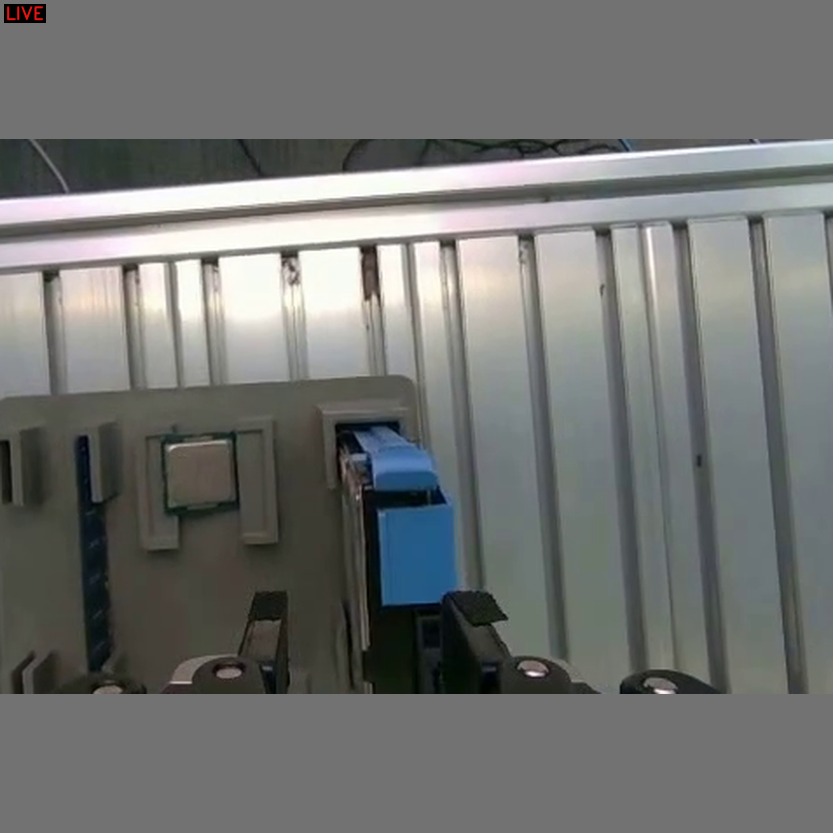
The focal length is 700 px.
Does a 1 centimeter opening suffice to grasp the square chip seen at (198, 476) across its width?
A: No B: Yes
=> A
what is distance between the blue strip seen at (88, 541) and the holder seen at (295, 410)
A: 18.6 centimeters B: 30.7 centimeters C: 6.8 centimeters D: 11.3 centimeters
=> D
